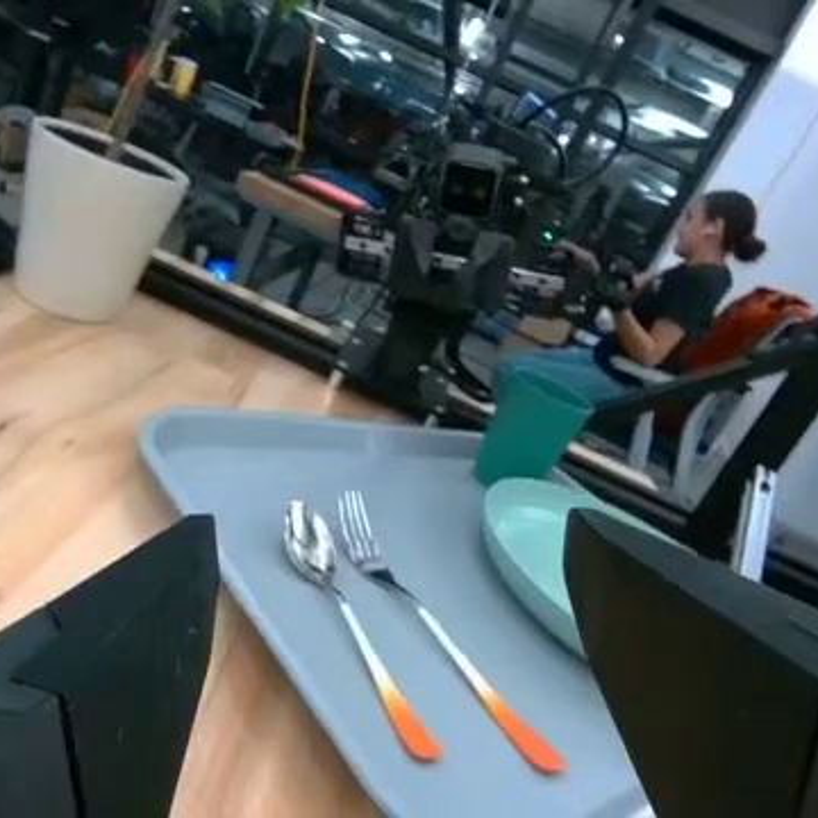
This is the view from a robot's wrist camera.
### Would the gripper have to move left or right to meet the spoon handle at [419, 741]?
right

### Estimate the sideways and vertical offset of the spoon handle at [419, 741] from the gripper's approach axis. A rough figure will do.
right: 0.03 meters; down: 0.21 meters

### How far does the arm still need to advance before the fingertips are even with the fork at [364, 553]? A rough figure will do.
0.32 meters

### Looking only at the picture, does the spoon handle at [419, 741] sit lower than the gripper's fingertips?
yes

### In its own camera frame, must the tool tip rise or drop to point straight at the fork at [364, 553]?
down

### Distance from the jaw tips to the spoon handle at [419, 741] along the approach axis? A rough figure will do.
0.17 meters

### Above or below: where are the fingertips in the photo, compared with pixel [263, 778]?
above

